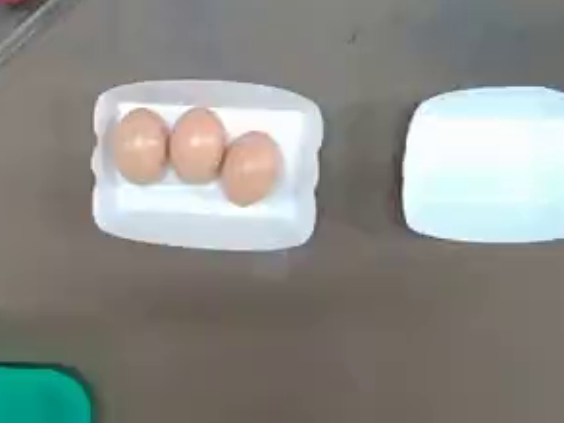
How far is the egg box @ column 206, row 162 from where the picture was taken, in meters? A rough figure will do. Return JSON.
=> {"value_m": 0.56}
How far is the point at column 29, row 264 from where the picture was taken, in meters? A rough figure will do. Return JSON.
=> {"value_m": 0.60}
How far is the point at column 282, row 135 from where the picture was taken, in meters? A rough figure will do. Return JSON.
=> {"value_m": 0.59}
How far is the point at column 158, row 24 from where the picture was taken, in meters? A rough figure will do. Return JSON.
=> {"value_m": 0.57}
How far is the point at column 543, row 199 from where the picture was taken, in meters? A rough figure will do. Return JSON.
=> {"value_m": 0.60}
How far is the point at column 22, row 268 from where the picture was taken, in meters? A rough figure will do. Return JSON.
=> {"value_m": 0.60}
